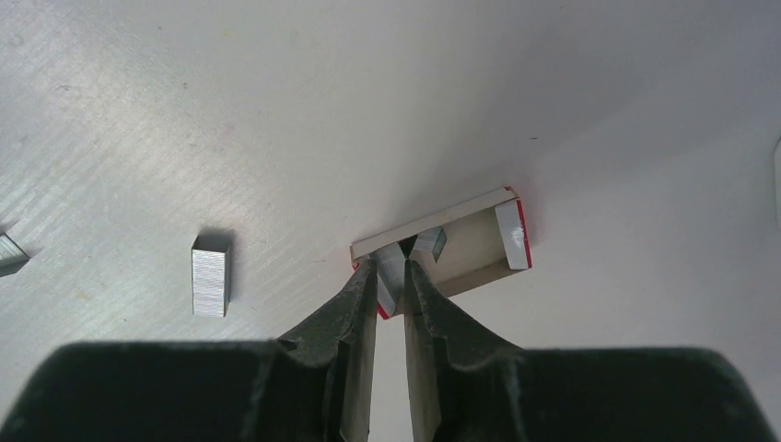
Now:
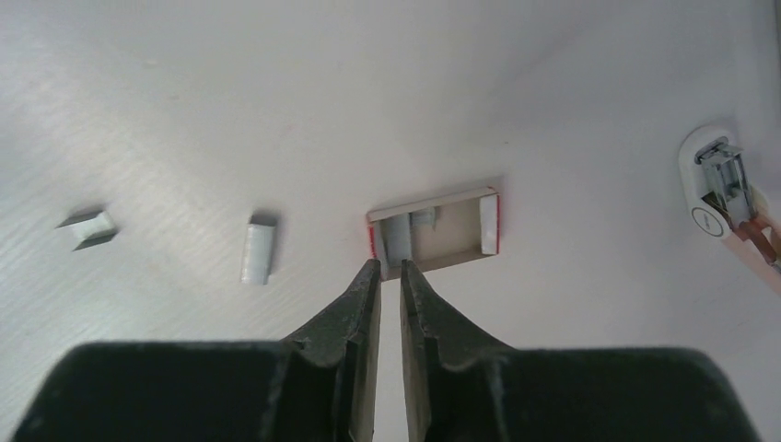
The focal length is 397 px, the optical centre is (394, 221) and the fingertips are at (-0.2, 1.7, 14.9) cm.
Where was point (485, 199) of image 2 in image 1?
[503, 207]
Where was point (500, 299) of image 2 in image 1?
[531, 317]
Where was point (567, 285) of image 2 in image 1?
[614, 299]
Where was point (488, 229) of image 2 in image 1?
[513, 240]
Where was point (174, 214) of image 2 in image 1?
[98, 235]
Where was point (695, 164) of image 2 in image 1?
out of view
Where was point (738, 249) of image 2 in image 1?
out of view
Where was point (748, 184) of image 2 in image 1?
out of view
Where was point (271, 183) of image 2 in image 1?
[216, 200]
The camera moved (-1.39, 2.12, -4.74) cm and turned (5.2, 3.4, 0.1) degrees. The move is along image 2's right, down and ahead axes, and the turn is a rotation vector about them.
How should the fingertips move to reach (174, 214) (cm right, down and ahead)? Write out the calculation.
Same point in image 1: (98, 235)
Lens distortion: small
Without the rotation = (98, 235) rotated by (-5.2, -3.4, -0.1) degrees = (57, 273)
Shift in x = 57 - 174 = -117 px
Pixels from centre = 57 - 394 = -337 px
Depth = (focal length × move right - pixels from centre × move ahead) / shift = (397 × (-1.39) - (-337) × (-4.74)) / (-117) = (-551.83 - 1597.38) / (-117) = -2149.21 / (-117) = 18.4 cm
Right of the camera = (x - centre x) × depth / focal length = (174 - 394) × 18.4 / 397 = -10.2 cm
Down from the camera = (y - centre y) × depth / focal length = (214 - 221) × 18.4 / 397 = -0.3 cm
Offset = (right, down, depth) - fingertips = (-10.2, -0.3, 18.4) - (-0.2, 1.7, 14.9) = (-10.0, -2.0, 3.5) cm
Between the fingers? no
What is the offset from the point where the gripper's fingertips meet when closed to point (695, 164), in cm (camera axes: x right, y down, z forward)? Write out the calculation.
Same point in image 1: out of view, so can't triangulate
Depth by eye ≈ 21.7 cm
Right of the camera ≈ 16.7 cm
Down from the camera ≈ -3.2 cm
Offset = (right, down, depth) - fingertips = (16.7, -3.2, 21.7) - (-0.2, 1.7, 14.9) = (16.9, -4.9, 6.8) cm
Between the fingers? no
